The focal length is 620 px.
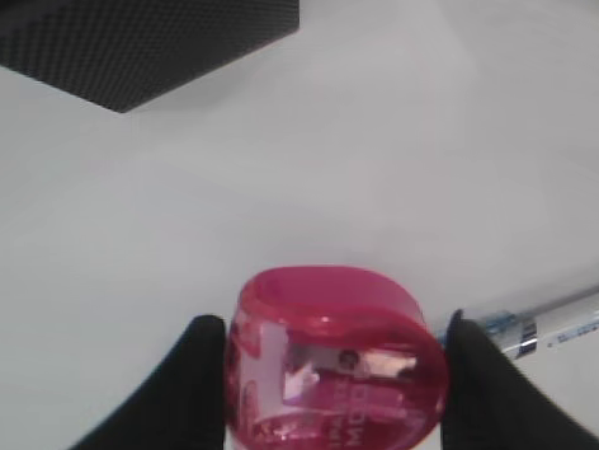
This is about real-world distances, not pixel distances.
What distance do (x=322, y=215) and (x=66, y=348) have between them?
0.100 m

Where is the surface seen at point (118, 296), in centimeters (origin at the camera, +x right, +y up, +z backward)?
(-6.3, -2.5, -22.2)

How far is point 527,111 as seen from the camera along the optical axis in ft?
0.711

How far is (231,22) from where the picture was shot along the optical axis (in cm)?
17.0

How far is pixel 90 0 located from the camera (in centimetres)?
11.9

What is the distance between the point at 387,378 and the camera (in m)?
0.108

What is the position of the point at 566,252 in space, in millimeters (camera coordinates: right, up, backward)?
(95, -10, -220)

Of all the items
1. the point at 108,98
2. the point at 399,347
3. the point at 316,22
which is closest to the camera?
the point at 399,347

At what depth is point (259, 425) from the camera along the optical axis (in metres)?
0.110

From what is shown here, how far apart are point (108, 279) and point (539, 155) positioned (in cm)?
15.7

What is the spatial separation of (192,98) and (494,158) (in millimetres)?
108

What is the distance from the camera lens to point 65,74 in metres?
0.156

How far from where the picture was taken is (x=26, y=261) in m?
0.221

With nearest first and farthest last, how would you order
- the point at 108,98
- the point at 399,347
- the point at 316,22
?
the point at 399,347 < the point at 108,98 < the point at 316,22

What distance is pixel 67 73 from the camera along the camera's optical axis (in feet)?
0.511

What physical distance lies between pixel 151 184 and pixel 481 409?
0.514 ft

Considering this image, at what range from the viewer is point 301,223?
0.721ft

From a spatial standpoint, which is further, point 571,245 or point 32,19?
point 571,245

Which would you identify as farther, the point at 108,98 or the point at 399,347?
the point at 108,98

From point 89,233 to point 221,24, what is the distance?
0.303ft

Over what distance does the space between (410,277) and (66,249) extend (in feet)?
0.394

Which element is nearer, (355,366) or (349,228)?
(355,366)

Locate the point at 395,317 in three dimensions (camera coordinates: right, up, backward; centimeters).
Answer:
(1.6, -1.6, -10.7)
